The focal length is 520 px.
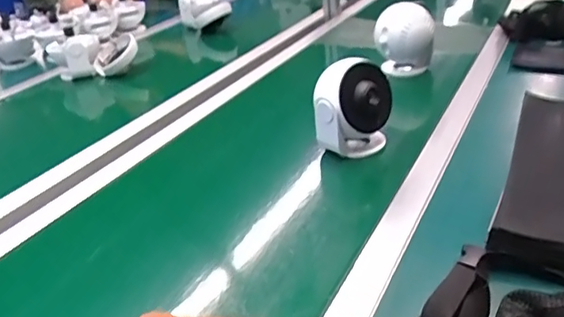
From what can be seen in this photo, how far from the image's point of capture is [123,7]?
1.47 m

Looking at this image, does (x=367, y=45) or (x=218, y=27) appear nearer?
(x=367, y=45)

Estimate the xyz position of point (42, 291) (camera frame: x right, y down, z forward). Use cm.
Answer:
(-58.2, 32.2, 125.8)

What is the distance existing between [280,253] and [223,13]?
1007 millimetres

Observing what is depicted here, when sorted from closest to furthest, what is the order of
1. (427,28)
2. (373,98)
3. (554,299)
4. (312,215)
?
(554,299)
(312,215)
(373,98)
(427,28)

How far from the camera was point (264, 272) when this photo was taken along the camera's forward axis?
56.4 centimetres

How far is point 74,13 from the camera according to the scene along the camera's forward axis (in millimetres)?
1387

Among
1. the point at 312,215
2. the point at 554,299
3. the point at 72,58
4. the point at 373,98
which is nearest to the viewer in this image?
the point at 554,299

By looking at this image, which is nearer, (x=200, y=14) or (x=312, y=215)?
(x=312, y=215)

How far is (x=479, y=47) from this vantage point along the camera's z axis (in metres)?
1.30

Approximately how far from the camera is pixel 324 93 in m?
0.74

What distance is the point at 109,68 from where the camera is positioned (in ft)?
3.86

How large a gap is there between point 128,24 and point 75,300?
765 mm

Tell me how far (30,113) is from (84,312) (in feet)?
1.78

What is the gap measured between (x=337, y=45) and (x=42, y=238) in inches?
33.35

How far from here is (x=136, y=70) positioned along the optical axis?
1.58 m

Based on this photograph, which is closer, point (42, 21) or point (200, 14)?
point (42, 21)

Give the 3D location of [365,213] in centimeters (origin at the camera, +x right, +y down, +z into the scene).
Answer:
(12.8, 8.4, 79.3)

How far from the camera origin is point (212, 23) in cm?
145.0

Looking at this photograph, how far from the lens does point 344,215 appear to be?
0.75 metres

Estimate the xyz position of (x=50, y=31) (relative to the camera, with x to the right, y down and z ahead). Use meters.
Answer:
(-0.588, -0.323, 1.314)

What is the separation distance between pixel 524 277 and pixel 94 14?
49.04 inches

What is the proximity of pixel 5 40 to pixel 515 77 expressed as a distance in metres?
1.19
